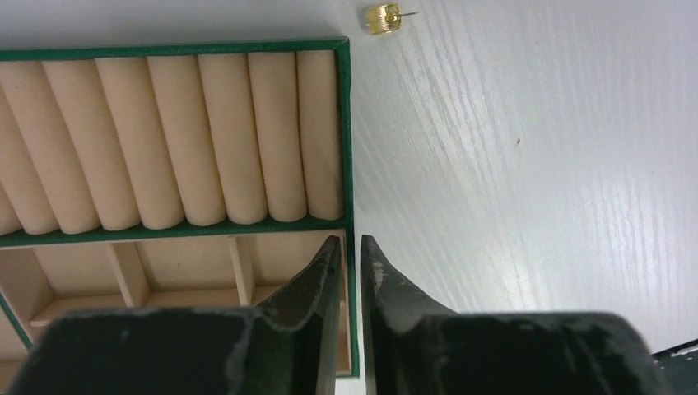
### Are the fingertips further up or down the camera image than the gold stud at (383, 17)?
down

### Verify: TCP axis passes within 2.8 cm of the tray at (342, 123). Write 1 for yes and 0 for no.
0

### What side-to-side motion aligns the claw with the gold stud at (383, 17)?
1.3 cm to the right

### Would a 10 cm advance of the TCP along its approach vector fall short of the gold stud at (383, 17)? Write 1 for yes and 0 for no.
0

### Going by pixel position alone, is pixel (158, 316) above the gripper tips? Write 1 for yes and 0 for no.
0

